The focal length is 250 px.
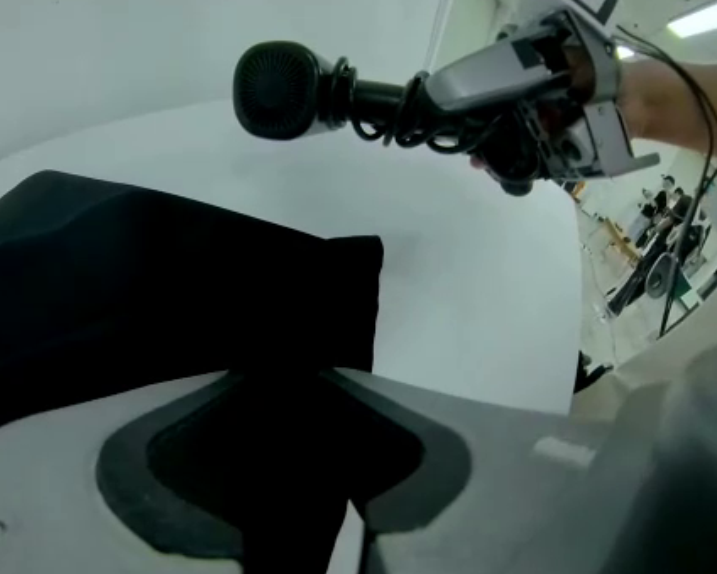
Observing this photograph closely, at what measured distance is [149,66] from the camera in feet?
0.810

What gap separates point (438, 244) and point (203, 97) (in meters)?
0.552

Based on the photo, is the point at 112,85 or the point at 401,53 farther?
the point at 401,53

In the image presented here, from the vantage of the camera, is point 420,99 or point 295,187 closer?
point 420,99

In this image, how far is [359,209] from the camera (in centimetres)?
26.5

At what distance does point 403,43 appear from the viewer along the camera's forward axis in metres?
0.903

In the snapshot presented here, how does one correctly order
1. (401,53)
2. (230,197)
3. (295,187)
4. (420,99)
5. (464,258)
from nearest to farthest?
(420,99), (230,197), (295,187), (464,258), (401,53)

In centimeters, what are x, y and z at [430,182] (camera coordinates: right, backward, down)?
(10.5, -34.4, -14.2)

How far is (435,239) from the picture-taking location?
0.939 ft

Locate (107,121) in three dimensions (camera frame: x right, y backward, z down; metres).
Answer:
(-0.427, -0.244, -0.285)

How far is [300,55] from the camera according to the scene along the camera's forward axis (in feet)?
0.395

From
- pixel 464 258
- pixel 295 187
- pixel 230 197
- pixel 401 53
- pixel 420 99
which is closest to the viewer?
pixel 420 99

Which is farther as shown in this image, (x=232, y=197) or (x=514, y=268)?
(x=514, y=268)

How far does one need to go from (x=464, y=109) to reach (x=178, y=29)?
528 mm

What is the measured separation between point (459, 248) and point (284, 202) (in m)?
0.199

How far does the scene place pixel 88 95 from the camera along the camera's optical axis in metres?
0.188

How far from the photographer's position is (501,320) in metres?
0.272

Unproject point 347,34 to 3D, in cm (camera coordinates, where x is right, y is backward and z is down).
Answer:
(2.0, -60.6, -81.4)

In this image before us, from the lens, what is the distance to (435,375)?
21.7 cm

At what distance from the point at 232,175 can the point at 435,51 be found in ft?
5.472

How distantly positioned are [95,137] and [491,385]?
0.564 m

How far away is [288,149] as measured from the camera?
287 mm

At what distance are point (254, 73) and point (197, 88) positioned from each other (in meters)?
0.433
